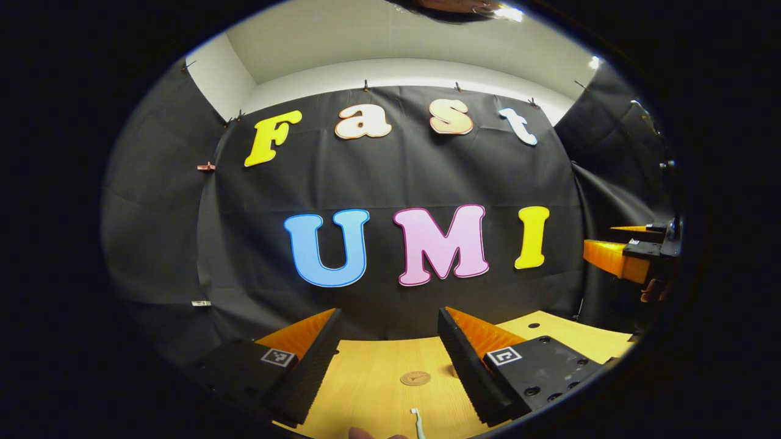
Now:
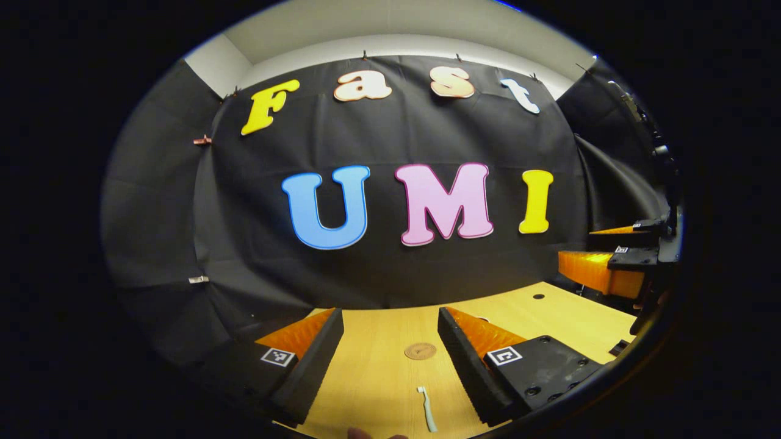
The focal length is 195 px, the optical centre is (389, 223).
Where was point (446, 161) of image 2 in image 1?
[444, 204]
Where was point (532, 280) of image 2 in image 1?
[528, 310]
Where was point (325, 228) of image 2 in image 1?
[326, 268]
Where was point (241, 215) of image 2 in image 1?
[244, 248]
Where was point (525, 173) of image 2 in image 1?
[521, 211]
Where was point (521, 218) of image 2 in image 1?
[517, 255]
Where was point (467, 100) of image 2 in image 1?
[465, 136]
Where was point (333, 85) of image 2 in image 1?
[334, 119]
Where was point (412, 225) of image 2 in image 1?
[409, 267]
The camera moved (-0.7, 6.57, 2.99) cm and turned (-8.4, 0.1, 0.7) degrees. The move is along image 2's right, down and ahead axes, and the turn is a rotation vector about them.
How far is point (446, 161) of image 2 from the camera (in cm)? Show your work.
Match in image 1: (444, 204)
Lens distortion: too large to triangulate
Depth by eye ~ 66.0 cm
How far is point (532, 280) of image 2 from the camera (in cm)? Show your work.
Match in image 1: (528, 310)
Lens distortion: too large to triangulate
Depth by eye ~ 73.5 cm
